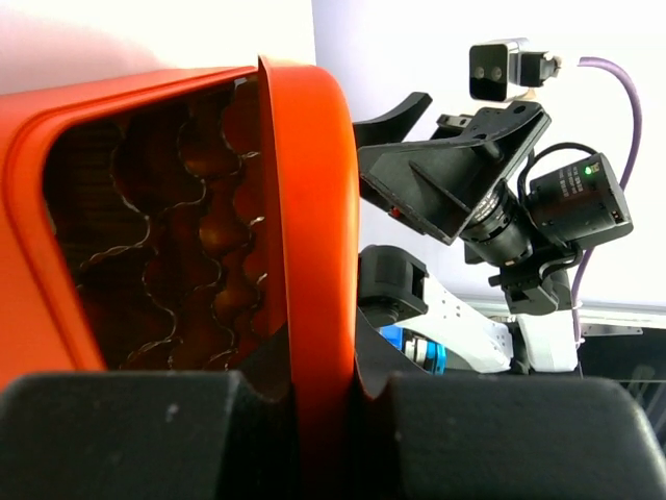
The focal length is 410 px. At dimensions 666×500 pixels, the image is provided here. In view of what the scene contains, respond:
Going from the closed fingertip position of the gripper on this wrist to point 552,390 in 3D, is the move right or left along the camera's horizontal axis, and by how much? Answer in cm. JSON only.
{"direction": "right", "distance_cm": 2.2}

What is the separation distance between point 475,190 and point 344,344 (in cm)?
20.3

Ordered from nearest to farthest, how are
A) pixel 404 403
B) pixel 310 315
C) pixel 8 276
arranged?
pixel 404 403 < pixel 310 315 < pixel 8 276

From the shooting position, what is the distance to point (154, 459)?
0.03 meters

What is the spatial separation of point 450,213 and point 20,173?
8.44 inches

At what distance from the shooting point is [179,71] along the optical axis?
217 millimetres

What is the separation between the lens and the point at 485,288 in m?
0.84

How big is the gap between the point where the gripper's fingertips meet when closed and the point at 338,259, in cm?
8.4

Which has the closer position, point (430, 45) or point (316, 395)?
point (316, 395)

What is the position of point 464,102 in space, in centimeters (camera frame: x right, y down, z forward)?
(20.7, -23.7, 64.4)

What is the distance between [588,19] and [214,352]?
65.3 cm

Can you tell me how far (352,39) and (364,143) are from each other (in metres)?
0.38

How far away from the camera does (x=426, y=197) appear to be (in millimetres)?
246

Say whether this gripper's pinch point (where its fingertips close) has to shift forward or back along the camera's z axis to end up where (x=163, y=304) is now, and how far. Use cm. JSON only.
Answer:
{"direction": "forward", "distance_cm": 2.4}

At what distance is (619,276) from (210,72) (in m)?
0.84

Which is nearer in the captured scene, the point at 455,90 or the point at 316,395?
the point at 316,395

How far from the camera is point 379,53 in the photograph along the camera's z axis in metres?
0.63

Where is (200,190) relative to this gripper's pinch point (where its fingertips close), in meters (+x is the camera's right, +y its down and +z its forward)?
(-0.057, -0.046, 0.036)

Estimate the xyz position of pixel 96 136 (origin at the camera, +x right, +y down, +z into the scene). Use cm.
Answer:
(-7.9, -3.8, 13.4)

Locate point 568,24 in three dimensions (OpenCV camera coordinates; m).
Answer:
(0.328, -0.318, 0.564)

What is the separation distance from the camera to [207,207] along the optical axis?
0.622 feet

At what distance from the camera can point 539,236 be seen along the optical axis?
340 millimetres

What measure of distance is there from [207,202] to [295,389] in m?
0.14

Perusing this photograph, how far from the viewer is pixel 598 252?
74.1 cm

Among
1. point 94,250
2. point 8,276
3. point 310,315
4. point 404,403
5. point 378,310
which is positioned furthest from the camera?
point 378,310

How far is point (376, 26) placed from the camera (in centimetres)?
60.9

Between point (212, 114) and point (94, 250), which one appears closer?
point (94, 250)
